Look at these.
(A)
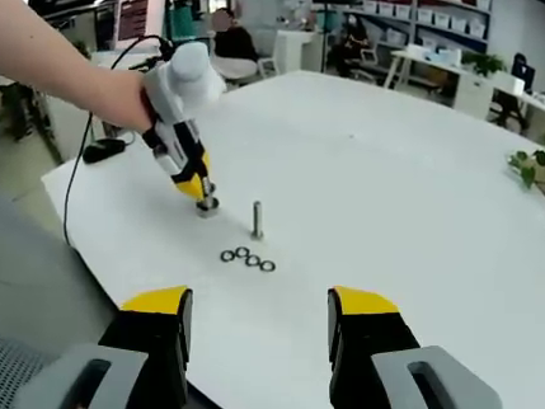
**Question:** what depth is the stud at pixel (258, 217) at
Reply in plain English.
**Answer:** I'd say 341 millimeters.

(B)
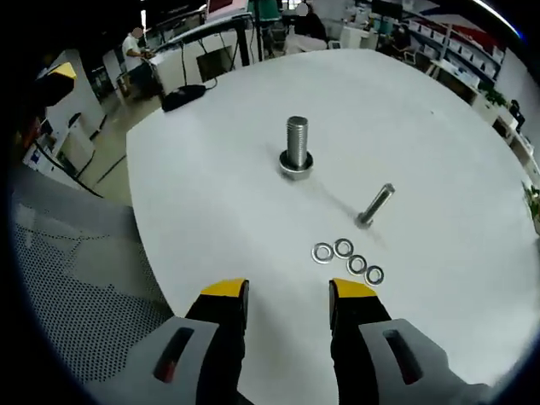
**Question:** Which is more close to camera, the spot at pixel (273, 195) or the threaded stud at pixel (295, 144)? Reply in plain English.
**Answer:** I'd say the threaded stud at pixel (295, 144).

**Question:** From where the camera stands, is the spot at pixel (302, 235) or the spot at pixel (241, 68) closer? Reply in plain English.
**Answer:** The spot at pixel (302, 235) is in front.

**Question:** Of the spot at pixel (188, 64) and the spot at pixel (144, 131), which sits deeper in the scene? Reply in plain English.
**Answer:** The spot at pixel (188, 64) is the farther one.

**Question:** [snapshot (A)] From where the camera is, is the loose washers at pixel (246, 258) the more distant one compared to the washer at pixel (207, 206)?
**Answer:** no

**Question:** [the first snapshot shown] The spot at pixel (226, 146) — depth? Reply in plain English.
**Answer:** Depth: 556 millimeters.

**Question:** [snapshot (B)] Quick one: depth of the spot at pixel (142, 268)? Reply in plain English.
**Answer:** The depth is 162 millimeters.

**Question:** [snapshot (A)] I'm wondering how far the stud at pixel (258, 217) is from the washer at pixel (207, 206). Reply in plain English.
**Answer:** Around 89 millimeters.

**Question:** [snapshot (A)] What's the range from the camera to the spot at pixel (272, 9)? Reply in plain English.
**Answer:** Somewhere near 4439 millimeters.

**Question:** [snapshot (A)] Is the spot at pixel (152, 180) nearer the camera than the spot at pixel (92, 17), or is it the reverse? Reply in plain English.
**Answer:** That's the spot at pixel (152, 180).

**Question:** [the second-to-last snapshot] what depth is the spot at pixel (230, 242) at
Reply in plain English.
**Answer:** About 354 millimeters.

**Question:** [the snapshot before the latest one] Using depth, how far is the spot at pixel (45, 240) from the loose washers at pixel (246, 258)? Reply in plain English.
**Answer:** Estimated: 337 millimeters.

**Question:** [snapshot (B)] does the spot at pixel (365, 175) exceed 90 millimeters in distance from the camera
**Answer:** yes

